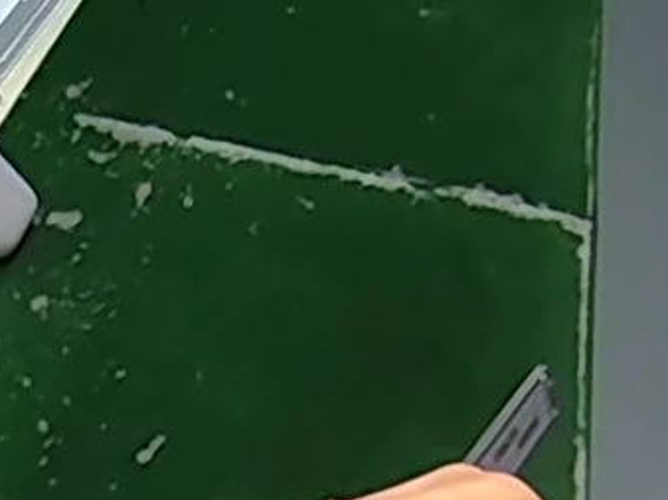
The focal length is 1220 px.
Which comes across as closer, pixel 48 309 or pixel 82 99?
pixel 48 309

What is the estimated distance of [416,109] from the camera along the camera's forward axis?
2.161ft

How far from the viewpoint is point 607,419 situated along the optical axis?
1.23m

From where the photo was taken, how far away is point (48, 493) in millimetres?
452

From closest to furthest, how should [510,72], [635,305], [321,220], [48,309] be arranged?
[48,309], [321,220], [510,72], [635,305]

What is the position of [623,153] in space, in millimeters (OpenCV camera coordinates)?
(215, -73, 925)

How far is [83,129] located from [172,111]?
1.92 inches

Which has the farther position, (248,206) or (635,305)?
(635,305)

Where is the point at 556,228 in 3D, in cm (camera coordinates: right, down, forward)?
(10.6, -1.1, 59.3)

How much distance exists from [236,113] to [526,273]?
0.18 meters

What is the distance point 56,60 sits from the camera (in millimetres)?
651

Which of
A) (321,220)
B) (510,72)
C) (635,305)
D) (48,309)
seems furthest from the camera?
(635,305)

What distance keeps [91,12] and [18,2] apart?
0.212 ft

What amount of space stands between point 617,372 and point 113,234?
0.74 metres

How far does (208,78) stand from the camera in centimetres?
65.2

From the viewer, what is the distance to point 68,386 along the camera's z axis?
0.49 m

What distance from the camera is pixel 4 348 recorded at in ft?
1.63

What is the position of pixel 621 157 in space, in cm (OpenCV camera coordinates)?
(21.5, -7.0, 93.5)

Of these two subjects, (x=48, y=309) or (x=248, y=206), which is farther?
(x=248, y=206)

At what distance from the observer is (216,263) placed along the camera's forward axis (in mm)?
548

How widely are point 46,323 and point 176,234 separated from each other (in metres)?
0.08

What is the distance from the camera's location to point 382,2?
718 mm

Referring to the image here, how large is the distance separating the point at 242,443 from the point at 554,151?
10.32 inches
